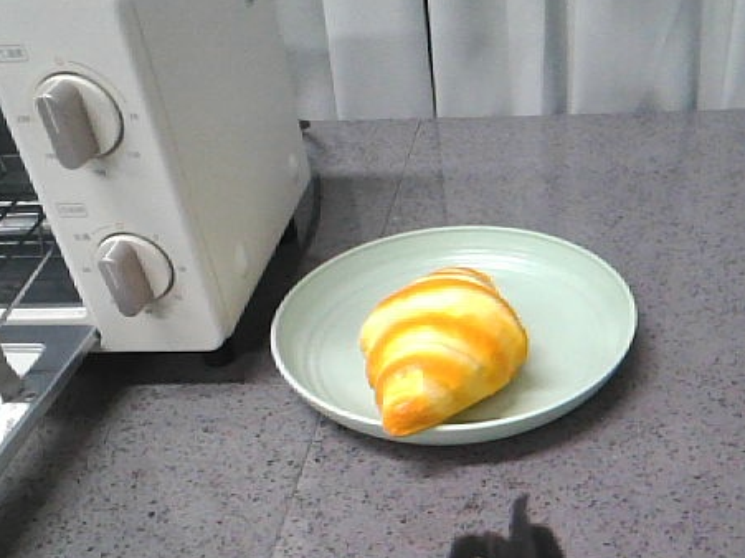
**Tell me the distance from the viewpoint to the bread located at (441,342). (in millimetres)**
369 millimetres

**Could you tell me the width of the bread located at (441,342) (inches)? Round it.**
3 inches

